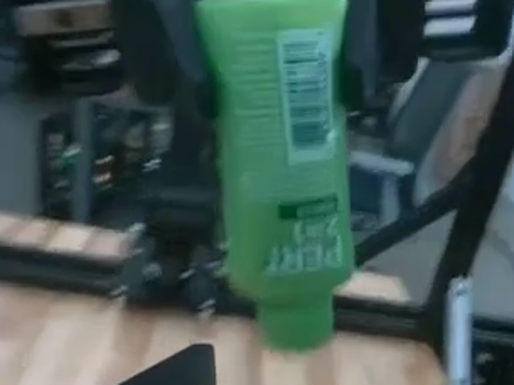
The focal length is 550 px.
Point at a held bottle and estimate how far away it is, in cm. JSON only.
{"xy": [275, 147], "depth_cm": 13.5}
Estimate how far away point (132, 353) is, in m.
0.610
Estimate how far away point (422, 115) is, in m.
2.445
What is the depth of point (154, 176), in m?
0.619
